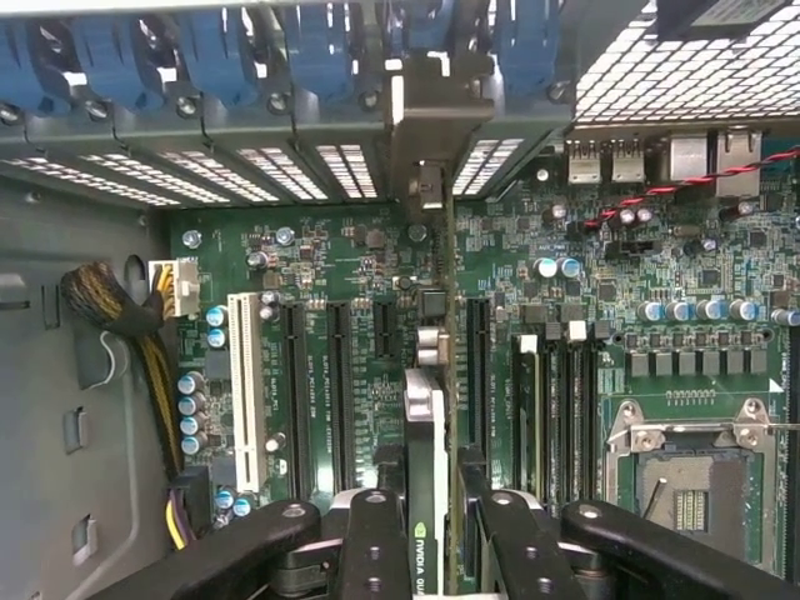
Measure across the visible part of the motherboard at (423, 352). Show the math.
True size: about 27.2 cm
Endpoints: (180, 339), (788, 372)
Apparent size = sqrt((788 - 180)^2 + (372 - 339)^2) = 609 px
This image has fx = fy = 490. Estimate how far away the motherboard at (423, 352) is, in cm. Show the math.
Distance from the camera = focal length * true size / apparent size = 490 * 27.2 / 609 = 21.9 cm
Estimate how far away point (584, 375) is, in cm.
21.5
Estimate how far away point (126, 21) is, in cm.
9.2
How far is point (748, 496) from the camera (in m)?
0.22
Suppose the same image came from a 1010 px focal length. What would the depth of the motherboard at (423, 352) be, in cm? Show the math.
Distance from the camera = focal length * true size / apparent size = 1010 * 27.2 / 609 = 45.1 cm
